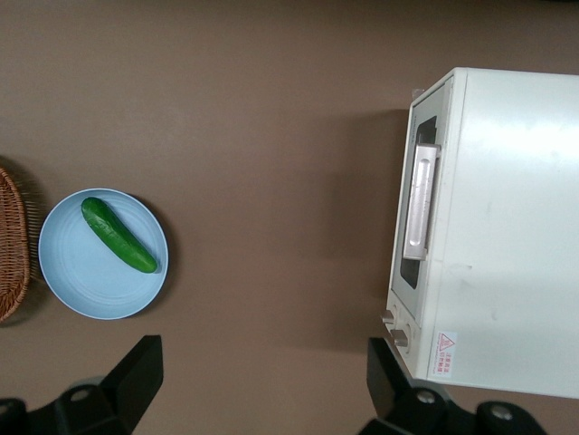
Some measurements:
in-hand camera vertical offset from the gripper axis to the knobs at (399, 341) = Down: 14.1 centimetres.
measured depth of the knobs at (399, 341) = 44.7 centimetres.
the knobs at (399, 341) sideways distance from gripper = Right: 14.4 centimetres.
